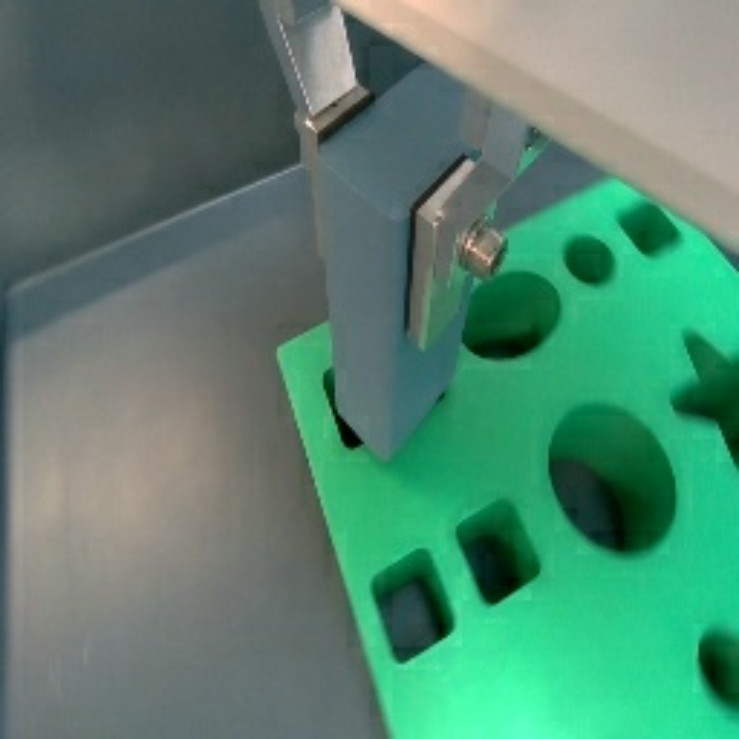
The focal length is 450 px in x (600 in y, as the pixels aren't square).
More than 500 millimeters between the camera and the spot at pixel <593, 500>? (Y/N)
N
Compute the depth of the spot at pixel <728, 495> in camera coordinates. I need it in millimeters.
187
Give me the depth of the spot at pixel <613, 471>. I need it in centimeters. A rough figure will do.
23
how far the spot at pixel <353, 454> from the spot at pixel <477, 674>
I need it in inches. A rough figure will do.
3
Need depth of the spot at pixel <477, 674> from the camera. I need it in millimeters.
167
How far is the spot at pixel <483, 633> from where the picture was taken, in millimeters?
172
